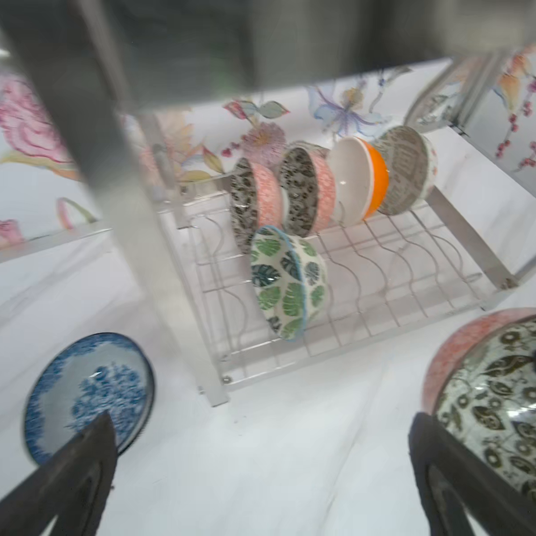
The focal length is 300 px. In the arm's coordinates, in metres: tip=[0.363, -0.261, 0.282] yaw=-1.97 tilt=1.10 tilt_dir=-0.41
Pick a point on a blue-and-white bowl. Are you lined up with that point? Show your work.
Blue-and-white bowl: pixel (89, 394)
Where the gripper would land if it went straight down: (260, 475)
Offset right in the image ≈ -0.185 m
Offset up in the image ≈ 0.067 m
Image right, in the arm's axes = (cos(yaw), sin(yaw)) = (cos(-1.97), sin(-1.97)) = (-0.389, -0.921)
Image up, in the arm's axes = (-sin(yaw), cos(yaw)) = (0.921, -0.389)
Move = offset right · image right + offset up · image up = -0.185 · (-0.389, -0.921) + 0.067 · (0.921, -0.389) = (0.134, 0.144) m
New position = tip + move = (0.363, -0.261) + (0.134, 0.144) = (0.497, -0.117) m
Distance to move = √(0.134² + 0.144²) = 0.197 m
Lined up (within 0.02 m)? 0.197 ≥ 0.02, so no
